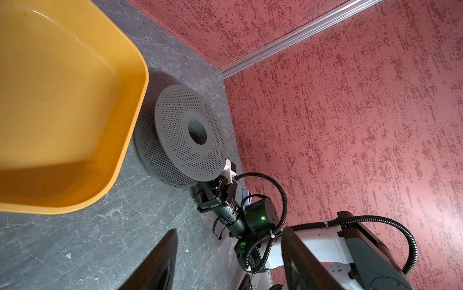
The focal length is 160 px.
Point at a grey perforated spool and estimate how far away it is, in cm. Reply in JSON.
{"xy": [182, 111], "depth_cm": 33.6}
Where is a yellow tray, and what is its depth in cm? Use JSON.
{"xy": [74, 70], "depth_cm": 23.9}
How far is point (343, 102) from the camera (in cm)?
59.3
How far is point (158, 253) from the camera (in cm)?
7.4
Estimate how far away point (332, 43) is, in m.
0.601
